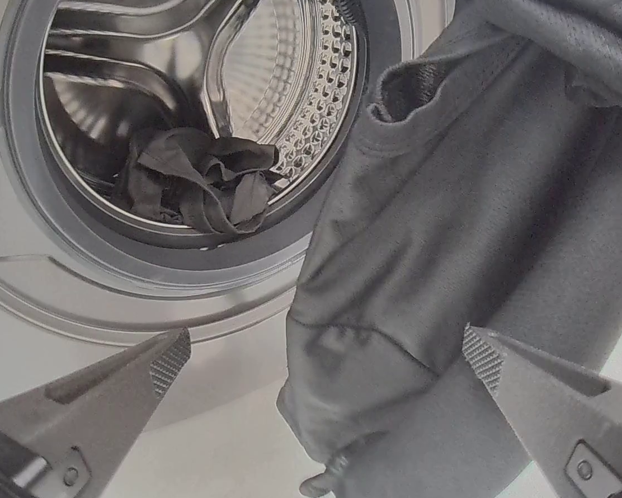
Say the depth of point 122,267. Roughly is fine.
0.19 meters

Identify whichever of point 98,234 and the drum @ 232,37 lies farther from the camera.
the drum @ 232,37

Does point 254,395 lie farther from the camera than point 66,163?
yes

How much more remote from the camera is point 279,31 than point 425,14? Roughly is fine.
0.19 meters

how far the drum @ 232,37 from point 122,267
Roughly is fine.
0.37 meters

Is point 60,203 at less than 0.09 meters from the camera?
no

